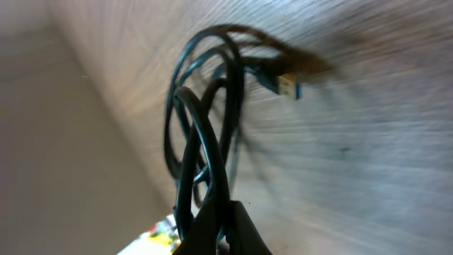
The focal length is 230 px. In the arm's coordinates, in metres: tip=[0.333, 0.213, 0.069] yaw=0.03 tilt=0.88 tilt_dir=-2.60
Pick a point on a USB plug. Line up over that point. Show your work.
USB plug: at (287, 86)
Where the gripper would land: (324, 119)
Gap right in the image ≈ -0.025 m
Gap up in the image ≈ 0.013 m
Image right, in the arm's axes = (cos(yaw), sin(yaw)) = (cos(0.03), sin(0.03)) = (1.000, 0.030)
Image up, in the arm's axes = (-sin(yaw), cos(yaw)) = (-0.030, 1.000)
Move = gap right · image right + gap up · image up = -0.025 · (1.000, 0.030) + 0.013 · (-0.030, 1.000) = (-0.025, 0.012) m
New position = tip + move = (0.333, 0.213) + (-0.025, 0.012) = (0.308, 0.225) m
Length of the move = √((-0.025)² + 0.012²) = 0.028 m
Lined up already (within 0.02 m)? 0.028 ≥ 0.02, so no
